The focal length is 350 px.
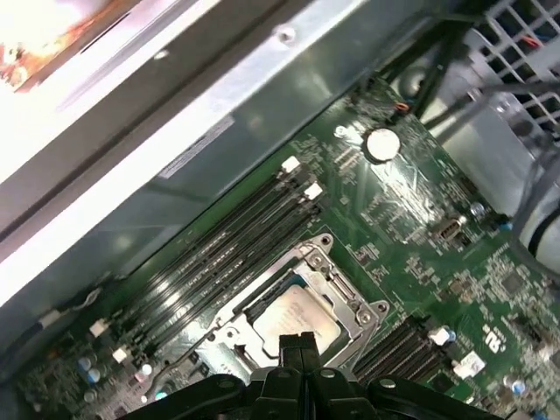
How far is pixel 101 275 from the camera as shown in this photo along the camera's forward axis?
17.2 centimetres

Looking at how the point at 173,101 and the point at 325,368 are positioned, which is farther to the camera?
the point at 325,368

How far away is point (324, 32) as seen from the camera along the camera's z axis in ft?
0.230

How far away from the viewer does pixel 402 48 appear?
0.770 ft

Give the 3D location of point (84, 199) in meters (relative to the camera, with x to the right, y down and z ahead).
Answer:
(-0.039, -0.003, 0.069)

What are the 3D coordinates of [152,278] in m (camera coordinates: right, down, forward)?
(-0.078, 0.041, 0.216)

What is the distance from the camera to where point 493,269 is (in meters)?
0.221

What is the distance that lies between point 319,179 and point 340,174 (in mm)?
14

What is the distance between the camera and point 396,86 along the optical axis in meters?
0.238

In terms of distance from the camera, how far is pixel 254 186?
21.7 cm

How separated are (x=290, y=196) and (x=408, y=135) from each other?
3.38 inches

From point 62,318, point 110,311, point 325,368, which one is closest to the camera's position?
point 325,368

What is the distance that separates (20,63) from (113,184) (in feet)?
0.784

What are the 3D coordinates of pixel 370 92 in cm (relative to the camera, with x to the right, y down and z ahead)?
(5.9, -7.7, 22.0)

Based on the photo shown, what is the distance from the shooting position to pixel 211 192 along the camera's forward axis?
18.7cm

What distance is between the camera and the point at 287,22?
7.0 centimetres

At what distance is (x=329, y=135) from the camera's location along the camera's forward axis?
0.220 m

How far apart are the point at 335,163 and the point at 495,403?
185 millimetres

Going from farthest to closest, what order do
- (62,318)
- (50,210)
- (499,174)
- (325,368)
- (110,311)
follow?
(499,174) > (110,311) > (62,318) > (325,368) > (50,210)

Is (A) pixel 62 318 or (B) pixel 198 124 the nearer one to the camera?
(B) pixel 198 124

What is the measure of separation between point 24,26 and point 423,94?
0.904ft

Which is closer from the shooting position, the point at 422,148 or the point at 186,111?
the point at 186,111
